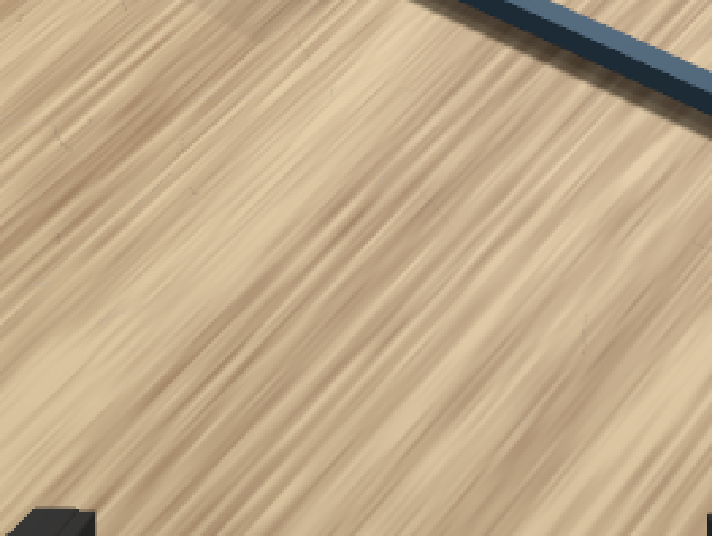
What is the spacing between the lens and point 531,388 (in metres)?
0.233

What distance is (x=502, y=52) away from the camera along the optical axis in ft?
0.858

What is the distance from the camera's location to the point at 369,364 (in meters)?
0.237

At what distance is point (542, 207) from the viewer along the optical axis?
0.247 meters

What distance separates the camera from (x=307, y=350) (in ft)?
0.784
